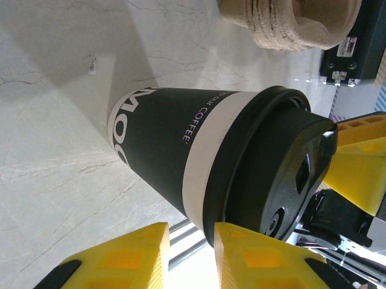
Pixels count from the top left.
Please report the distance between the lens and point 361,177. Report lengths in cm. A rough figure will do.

Estimated at 13 cm.

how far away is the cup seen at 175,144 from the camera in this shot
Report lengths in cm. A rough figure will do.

It's about 11 cm away.

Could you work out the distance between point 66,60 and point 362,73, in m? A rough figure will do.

Somewhere around 0.46 m.

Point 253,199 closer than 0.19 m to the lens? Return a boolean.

true

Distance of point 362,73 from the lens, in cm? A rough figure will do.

Roughly 41 cm.

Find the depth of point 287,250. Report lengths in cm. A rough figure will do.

That's 7 cm.

